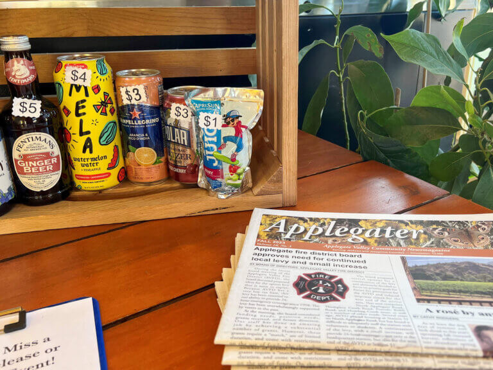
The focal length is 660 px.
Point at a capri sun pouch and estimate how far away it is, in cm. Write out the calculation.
Location: (226, 136)
Opposite edges: (224, 198), (226, 87)
Size in the image = sqrt((226 - 224)^2 + (198 - 87)^2) = 111 px
True size: about 13.5 cm
Depth = focal length * true size / size in the image = 660 * 13.5 / 111 = 80.3 cm
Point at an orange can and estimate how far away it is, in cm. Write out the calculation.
Location: (142, 124)
Opposite edges: (137, 69), (148, 184)
Size in the image = sqrt((148 - 137)^2 + (184 - 69)^2) = 116 px
True size: about 14.4 cm
Depth = focal length * true size / size in the image = 660 * 14.4 / 116 = 81.9 cm
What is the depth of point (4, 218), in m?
0.787
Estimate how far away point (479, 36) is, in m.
0.931
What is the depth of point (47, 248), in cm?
76.3
